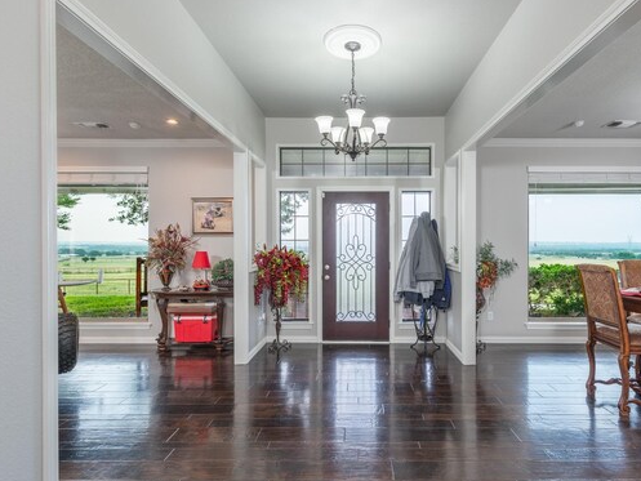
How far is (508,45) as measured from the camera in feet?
10.5

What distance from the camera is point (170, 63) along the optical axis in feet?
9.75

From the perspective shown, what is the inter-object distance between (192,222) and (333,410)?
141 inches

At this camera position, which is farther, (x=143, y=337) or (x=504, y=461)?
(x=143, y=337)

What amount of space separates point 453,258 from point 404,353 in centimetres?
128

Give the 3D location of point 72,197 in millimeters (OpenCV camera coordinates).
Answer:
(-3420, -587, 6460)

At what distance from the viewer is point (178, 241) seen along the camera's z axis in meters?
5.87

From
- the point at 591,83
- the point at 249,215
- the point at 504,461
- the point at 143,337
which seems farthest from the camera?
the point at 143,337

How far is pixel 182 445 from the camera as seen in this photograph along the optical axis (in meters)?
2.89

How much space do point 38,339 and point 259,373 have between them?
9.67ft

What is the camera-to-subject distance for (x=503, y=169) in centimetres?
572

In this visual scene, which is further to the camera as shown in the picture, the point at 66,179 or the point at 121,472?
the point at 66,179

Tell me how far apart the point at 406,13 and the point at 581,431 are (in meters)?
3.18

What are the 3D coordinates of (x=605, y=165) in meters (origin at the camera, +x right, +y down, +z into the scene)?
(3.83, -1.00, 5.63)

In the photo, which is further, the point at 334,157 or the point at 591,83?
the point at 334,157

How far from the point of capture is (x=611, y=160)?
5632 mm

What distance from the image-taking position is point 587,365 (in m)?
4.47

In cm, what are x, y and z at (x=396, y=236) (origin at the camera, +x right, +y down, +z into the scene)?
(101, -5, 571)

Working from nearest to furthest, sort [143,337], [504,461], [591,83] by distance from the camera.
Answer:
[504,461], [591,83], [143,337]

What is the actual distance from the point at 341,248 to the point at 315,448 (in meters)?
3.28

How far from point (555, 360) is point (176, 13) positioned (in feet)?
16.0

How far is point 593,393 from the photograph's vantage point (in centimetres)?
352

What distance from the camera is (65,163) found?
20.4 feet
